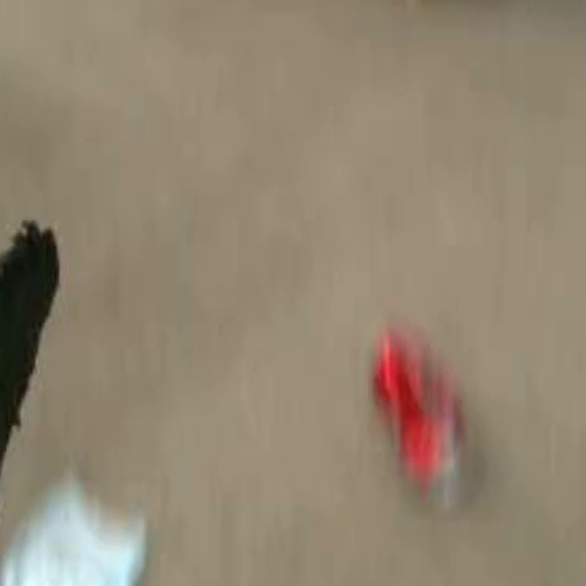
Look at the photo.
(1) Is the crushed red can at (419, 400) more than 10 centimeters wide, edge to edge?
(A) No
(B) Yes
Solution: A
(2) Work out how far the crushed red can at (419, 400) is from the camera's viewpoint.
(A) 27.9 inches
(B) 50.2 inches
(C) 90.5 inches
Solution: A
